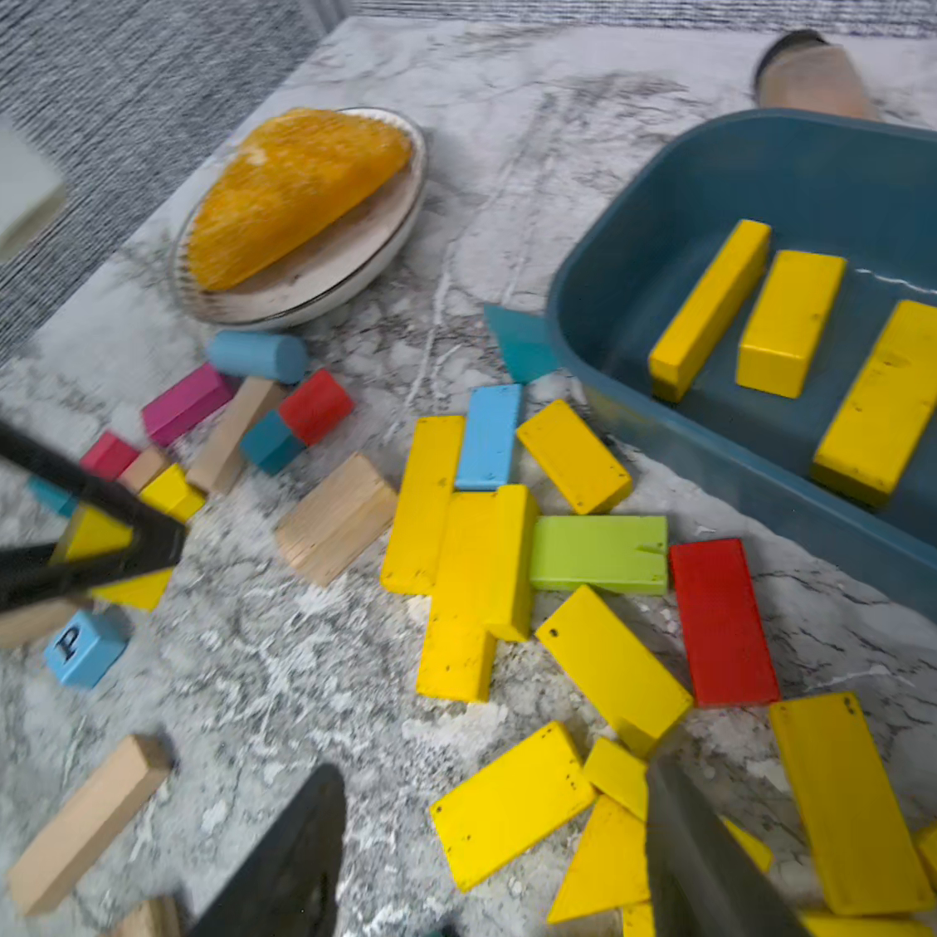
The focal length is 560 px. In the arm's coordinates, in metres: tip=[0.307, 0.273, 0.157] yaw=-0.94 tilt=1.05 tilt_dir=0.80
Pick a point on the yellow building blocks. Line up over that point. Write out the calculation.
Yellow building blocks: pixel (458, 591)
Where the gripper would land: (594, 827)
Gap right in the image ≈ -0.056 m
Gap up in the image ≈ 0.089 m
Image right, in the arm's axes = (cos(yaw), sin(yaw)) = (cos(-0.94), sin(-0.94)) = (0.590, -0.808)
Image up, in the arm's axes = (-sin(yaw), cos(yaw)) = (0.808, 0.590)
Move = gap right × image right + gap up × image up = -0.056 × (0.590, -0.808) + 0.089 × (0.808, 0.590) = (0.039, 0.098) m
Target = tip + move = (0.307, 0.273) + (0.039, 0.098) = (0.346, 0.371) m
Distance to move = √(0.039² + 0.098²) = 0.105 m
Lined up already (within 0.02 m)? 0.105 ≥ 0.02, so no
